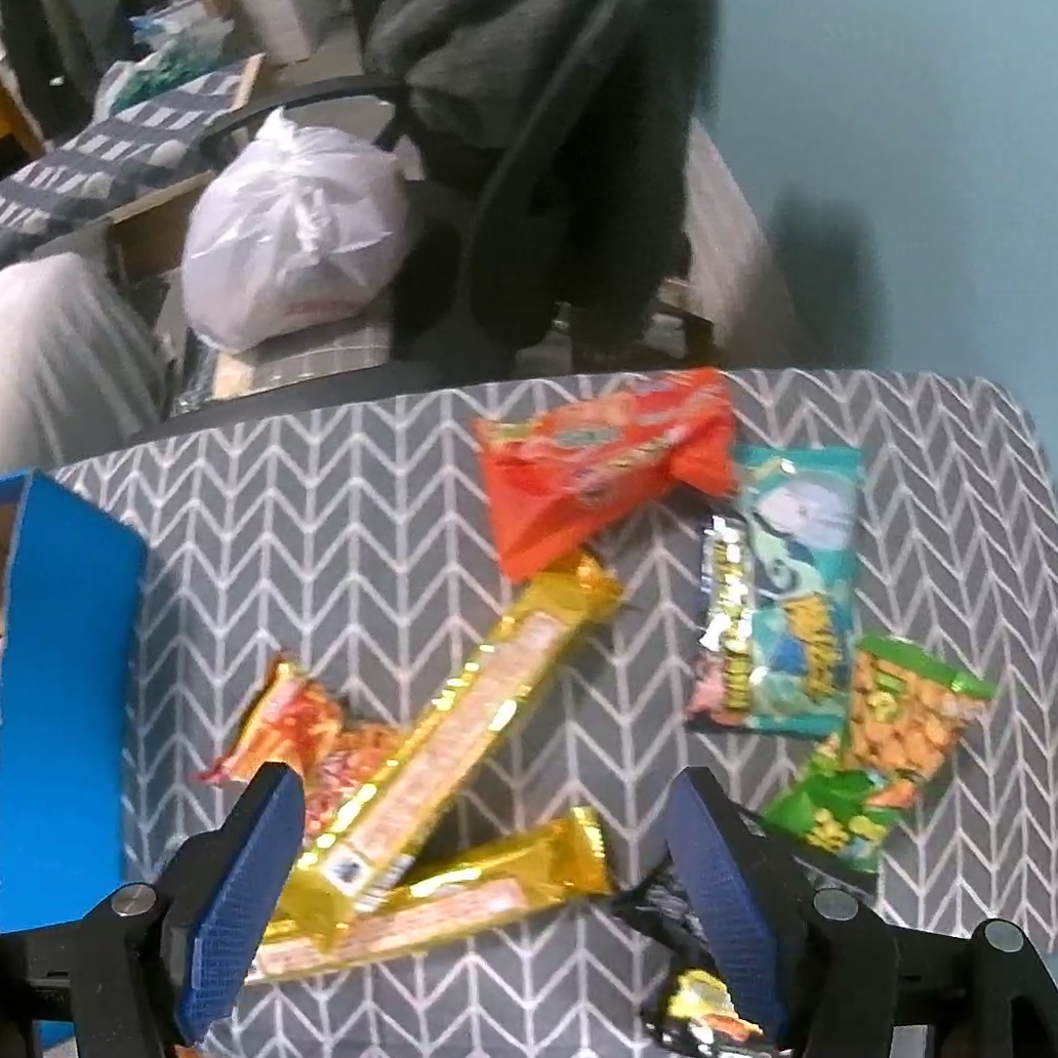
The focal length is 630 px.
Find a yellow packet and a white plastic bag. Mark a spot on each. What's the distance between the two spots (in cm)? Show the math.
Yellow packet: at (359, 857), depth ≈ 24.7 cm
White plastic bag: at (296, 233), depth ≈ 51.9 cm
Offset in the image plane ≈ 49.4 cm
Depth offset = 51.9 - 24.7 = 27.2 cm
Distance = √(offset in the image plane² + depth offset²) = √(49.4² + 27.2²) = 56.4 cm
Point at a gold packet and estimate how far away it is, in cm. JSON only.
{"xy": [490, 885], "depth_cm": 26.2}
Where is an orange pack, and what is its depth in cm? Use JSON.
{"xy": [564, 473], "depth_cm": 30.2}
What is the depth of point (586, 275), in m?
0.53
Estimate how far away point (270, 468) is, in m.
0.36
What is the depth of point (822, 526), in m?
0.29
